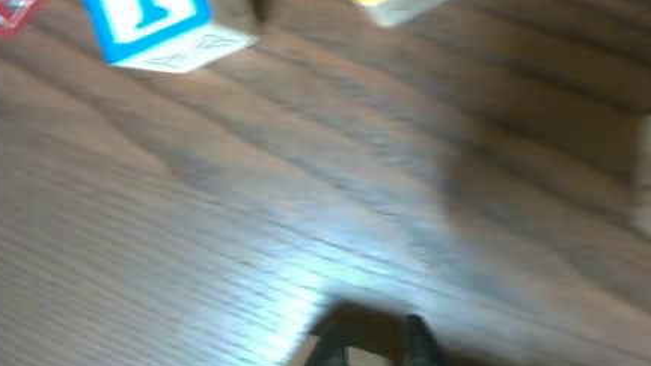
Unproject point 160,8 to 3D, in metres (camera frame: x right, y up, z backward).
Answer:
(-0.040, 0.042, -0.121)

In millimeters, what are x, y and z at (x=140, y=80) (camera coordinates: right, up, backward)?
(-58, 33, -159)

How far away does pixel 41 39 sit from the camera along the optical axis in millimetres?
167

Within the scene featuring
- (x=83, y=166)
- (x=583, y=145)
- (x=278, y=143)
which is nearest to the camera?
(x=583, y=145)

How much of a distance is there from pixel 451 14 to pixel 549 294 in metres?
0.083

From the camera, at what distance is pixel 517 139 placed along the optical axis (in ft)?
0.428

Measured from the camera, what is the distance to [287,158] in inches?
5.89

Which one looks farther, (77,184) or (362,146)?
(77,184)

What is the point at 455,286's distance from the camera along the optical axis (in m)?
0.141

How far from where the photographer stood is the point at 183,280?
0.543 ft

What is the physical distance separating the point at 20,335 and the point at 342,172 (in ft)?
0.456

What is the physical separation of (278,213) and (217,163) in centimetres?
2.5

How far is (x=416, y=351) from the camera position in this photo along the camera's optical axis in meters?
0.076

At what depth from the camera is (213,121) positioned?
0.507ft

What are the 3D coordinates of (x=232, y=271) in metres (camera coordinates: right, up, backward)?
(-0.029, -0.029, -0.160)

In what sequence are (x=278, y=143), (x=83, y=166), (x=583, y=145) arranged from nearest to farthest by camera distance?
(x=583, y=145), (x=278, y=143), (x=83, y=166)

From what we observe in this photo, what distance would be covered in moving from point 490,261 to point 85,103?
138mm

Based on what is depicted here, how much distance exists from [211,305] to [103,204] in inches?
1.98

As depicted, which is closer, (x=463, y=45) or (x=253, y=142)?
(x=463, y=45)

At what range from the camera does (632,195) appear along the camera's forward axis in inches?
4.90

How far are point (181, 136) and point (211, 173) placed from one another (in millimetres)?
15

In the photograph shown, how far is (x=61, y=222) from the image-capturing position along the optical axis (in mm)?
176

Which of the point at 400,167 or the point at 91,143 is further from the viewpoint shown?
the point at 91,143
